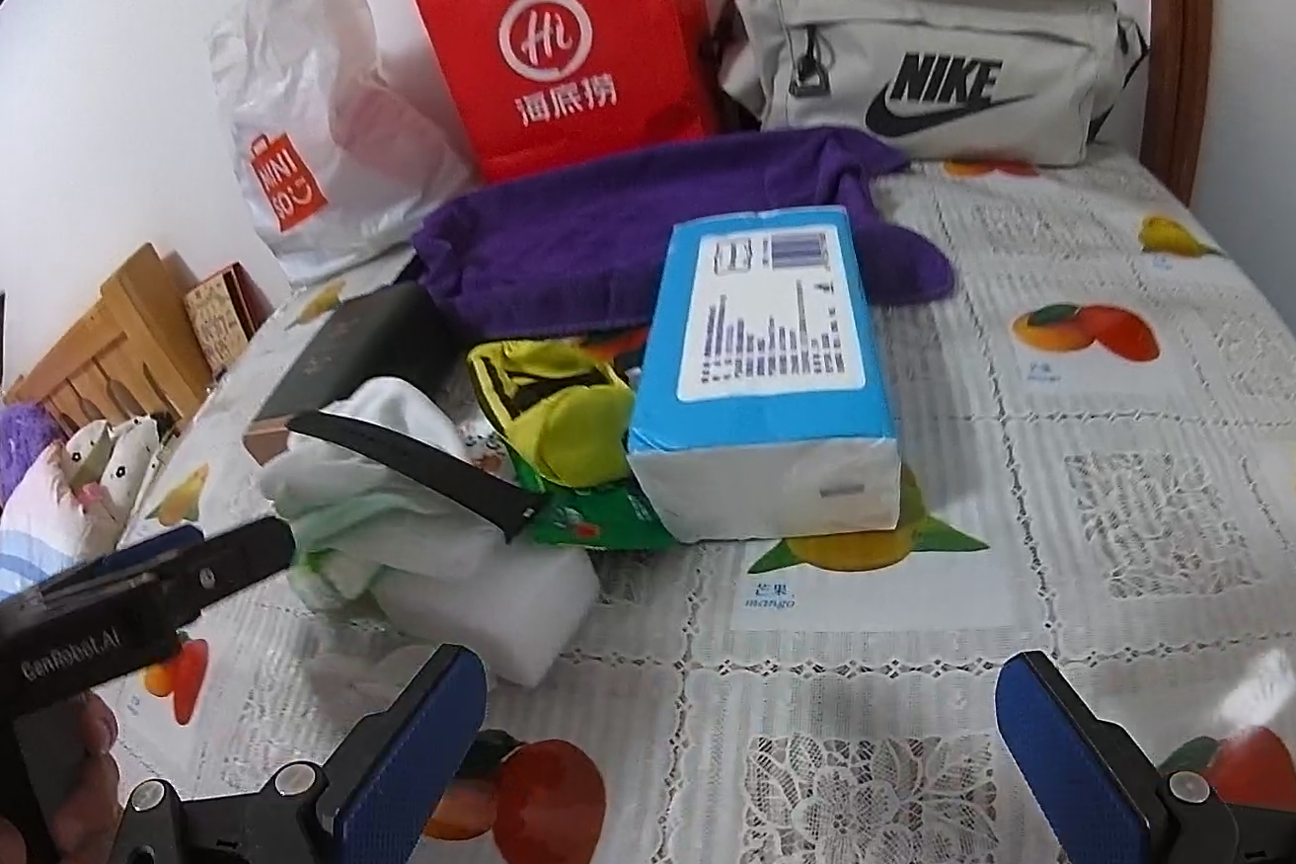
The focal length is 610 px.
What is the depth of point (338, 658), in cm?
22.3
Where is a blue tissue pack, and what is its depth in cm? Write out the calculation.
Position in the image: (778, 360)
Edges: (638, 387), (881, 365)
Size in the image = √((881 - 638)² + (387 - 365)²) = 244 px
Actual size ≈ 8.6 cm
Depth = focal length · actual size / size in the image = 610 · 8.6 / 244 = 21.5 cm
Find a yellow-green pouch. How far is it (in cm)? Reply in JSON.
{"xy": [571, 410], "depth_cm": 22.5}
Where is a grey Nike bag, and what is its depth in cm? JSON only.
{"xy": [926, 64], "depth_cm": 37.9}
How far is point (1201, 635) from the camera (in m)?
0.170
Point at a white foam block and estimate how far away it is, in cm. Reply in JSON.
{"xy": [501, 597], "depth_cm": 18.7}
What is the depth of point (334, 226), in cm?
45.3
